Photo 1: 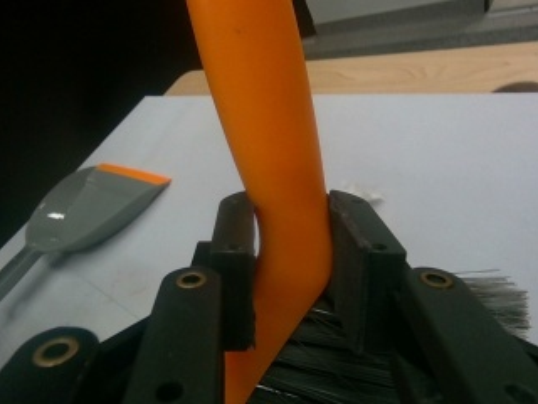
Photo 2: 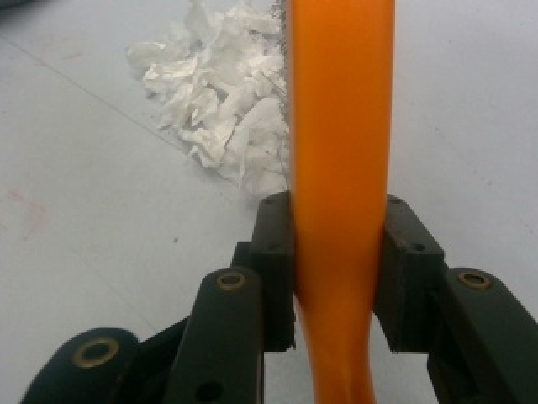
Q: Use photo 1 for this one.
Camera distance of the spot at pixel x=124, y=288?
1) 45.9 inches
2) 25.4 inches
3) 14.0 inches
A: 3) 14.0 inches
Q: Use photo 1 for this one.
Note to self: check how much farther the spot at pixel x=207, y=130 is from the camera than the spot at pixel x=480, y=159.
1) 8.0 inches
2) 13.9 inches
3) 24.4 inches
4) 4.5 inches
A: 1) 8.0 inches
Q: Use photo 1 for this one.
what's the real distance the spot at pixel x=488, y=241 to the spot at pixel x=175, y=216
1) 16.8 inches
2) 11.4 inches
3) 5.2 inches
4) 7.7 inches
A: 2) 11.4 inches
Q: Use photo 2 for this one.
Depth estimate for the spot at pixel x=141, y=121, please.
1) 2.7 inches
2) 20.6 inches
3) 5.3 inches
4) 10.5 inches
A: 4) 10.5 inches
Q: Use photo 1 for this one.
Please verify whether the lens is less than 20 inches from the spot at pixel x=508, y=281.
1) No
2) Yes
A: 2) Yes
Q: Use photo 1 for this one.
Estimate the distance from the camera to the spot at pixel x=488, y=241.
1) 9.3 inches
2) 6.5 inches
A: 1) 9.3 inches
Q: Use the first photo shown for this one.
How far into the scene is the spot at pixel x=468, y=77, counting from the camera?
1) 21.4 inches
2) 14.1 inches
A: 2) 14.1 inches
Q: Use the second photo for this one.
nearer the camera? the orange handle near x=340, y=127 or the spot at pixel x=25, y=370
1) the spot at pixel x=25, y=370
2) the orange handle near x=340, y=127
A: 2) the orange handle near x=340, y=127
